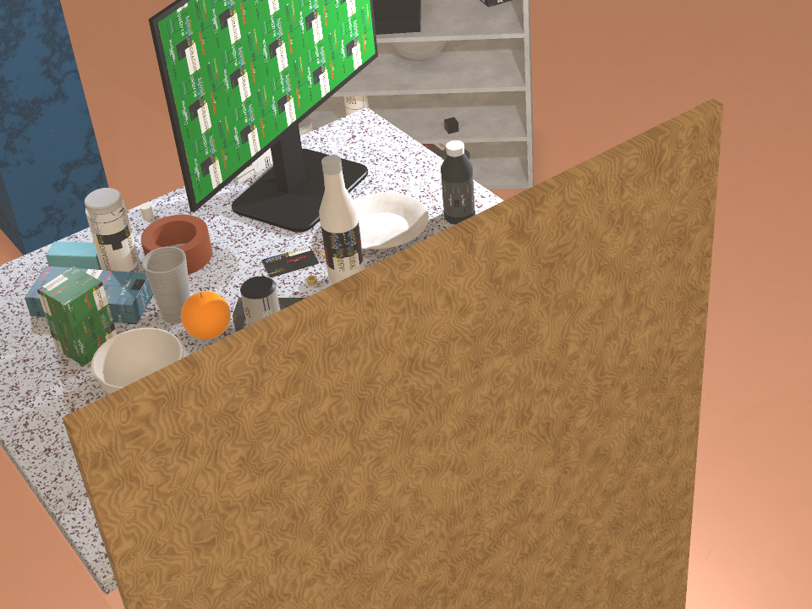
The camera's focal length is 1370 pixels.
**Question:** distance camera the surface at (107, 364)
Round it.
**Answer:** I'd estimate 7 ft.

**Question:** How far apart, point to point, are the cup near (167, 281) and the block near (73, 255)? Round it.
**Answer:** Straight line: 1 ft.

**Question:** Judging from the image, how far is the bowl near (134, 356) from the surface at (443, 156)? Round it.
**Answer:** They're about 7 ft apart.

